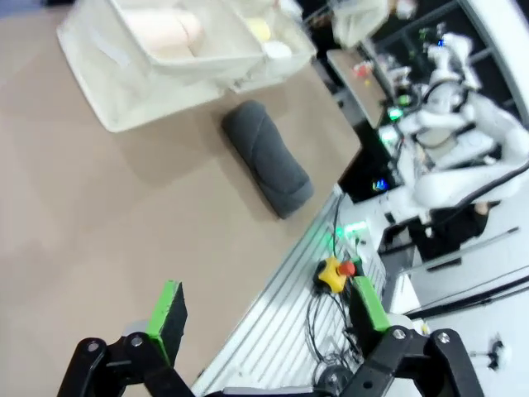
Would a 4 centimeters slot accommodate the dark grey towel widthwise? no
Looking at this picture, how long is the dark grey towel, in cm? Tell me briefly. The longest visible dimension of the dark grey towel is 20.3 centimeters.
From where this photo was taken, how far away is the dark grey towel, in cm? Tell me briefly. The depth of the dark grey towel is 50.8 centimeters.
